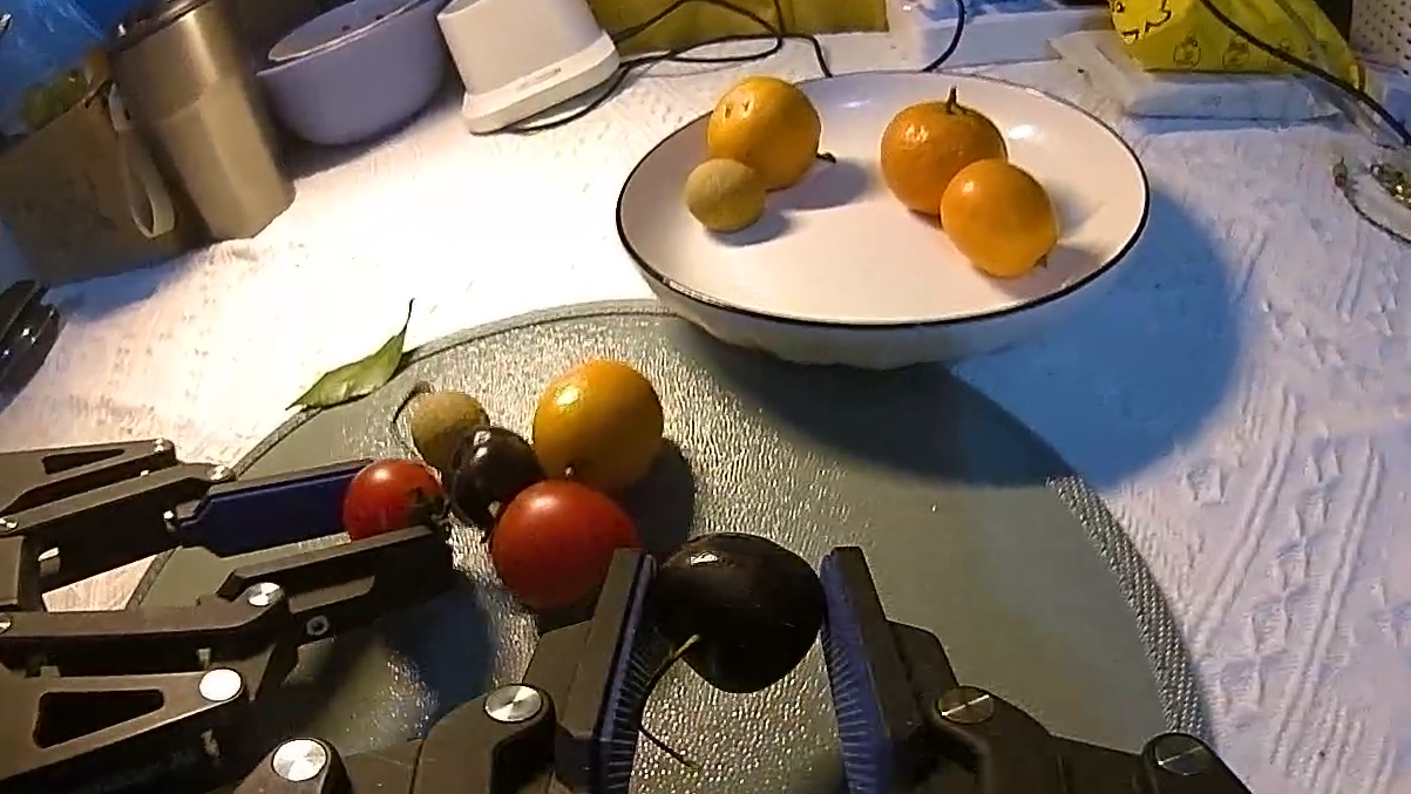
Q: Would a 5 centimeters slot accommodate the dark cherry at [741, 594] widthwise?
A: Yes
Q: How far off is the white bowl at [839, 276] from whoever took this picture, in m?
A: 0.226 meters
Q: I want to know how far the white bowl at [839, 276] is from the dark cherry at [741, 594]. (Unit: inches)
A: 5.4 inches
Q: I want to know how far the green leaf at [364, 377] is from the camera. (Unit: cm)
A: 24.4 centimeters
